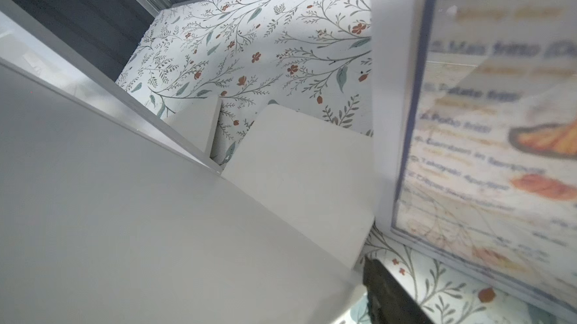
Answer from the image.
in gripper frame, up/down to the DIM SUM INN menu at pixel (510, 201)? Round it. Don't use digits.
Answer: up by three centimetres
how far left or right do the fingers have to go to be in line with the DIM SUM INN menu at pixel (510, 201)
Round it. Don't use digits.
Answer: right by eight centimetres
